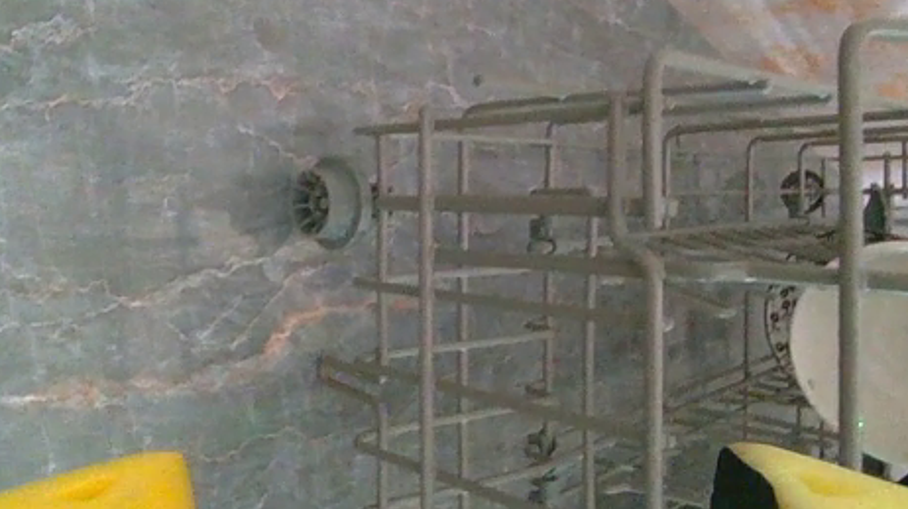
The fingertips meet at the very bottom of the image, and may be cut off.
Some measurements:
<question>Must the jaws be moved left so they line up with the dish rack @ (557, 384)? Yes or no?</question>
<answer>no</answer>
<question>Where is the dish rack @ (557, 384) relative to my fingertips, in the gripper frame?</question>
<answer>0.059 m to the right / 0.207 m down / 0.273 m forward</answer>
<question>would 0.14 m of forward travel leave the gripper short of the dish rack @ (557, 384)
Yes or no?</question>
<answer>yes</answer>
